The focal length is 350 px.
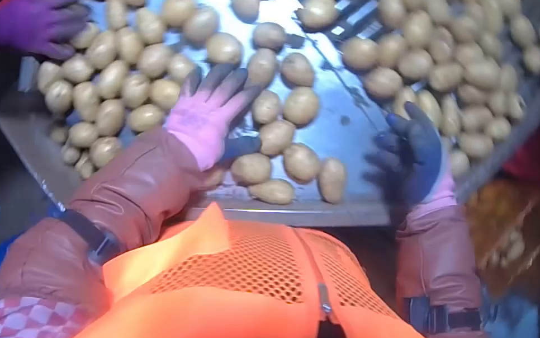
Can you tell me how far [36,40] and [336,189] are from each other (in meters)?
0.531

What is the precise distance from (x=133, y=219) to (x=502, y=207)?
1.007 m

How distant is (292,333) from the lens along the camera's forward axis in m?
0.210

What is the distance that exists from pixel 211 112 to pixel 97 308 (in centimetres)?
30.0

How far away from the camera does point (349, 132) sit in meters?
0.559

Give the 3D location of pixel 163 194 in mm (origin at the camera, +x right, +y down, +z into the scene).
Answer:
(-120, 30, 376)

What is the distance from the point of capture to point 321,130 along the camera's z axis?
554 millimetres

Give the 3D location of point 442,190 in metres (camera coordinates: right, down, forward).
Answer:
(0.219, 0.029, 0.398)

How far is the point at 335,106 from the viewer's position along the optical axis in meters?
0.546

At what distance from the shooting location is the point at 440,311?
0.354 meters

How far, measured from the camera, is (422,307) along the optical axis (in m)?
0.351

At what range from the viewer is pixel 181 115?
0.456 metres

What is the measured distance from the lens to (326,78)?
1.760 ft

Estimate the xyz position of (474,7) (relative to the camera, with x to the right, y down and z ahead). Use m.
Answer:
(0.371, -0.273, 0.480)

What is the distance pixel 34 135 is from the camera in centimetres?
68.3

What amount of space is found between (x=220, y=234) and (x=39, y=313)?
18.6 centimetres
